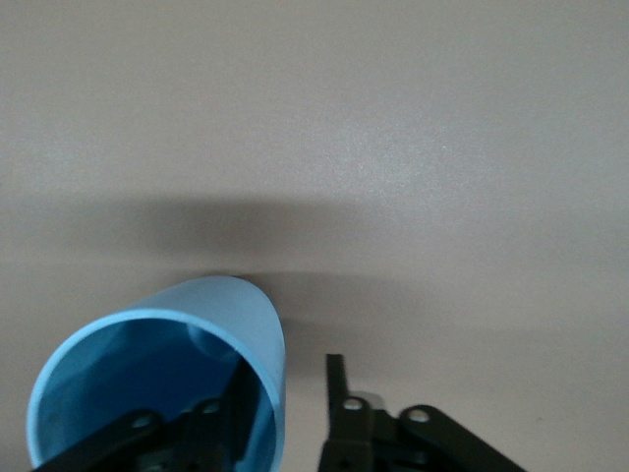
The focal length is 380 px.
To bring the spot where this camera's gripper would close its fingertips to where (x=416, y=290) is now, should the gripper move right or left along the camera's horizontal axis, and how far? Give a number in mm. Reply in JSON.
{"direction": "right", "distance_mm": 66}

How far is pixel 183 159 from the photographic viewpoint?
204 mm

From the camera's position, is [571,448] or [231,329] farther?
[571,448]

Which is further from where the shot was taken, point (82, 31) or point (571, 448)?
point (571, 448)

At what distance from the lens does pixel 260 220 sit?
20.8 cm

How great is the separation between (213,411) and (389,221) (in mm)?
132

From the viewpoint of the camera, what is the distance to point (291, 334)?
0.217m

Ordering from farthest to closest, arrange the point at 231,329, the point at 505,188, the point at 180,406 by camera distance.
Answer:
the point at 505,188 → the point at 180,406 → the point at 231,329

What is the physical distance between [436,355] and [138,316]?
16.5cm

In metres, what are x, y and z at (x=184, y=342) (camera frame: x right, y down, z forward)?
(-0.075, 0.060, 0.215)

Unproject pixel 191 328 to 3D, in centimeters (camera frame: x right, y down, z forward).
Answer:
(-7.3, 5.3, 22.0)

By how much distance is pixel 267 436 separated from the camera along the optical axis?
13.7 centimetres

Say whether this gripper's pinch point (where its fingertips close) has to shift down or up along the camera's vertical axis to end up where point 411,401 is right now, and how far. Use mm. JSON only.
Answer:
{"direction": "down", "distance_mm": 36}

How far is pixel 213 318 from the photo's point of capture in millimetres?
123

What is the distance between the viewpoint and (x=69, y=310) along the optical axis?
0.701ft

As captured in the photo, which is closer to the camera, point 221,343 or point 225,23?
point 225,23

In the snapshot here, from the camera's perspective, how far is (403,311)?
214 millimetres

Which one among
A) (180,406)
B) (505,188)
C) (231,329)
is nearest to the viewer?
(231,329)

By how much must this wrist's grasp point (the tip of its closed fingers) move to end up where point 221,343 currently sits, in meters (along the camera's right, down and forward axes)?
(-0.045, 0.002, 0.056)

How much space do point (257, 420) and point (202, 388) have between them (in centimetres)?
6.4

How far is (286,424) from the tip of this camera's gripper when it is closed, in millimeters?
77

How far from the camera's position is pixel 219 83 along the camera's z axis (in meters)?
0.199

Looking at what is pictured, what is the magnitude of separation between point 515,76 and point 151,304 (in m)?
0.205

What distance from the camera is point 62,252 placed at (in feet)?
0.688

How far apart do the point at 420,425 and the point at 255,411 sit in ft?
0.234

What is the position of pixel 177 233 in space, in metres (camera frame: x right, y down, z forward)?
(-0.077, -0.002, 0.209)

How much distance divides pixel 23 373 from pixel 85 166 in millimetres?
126
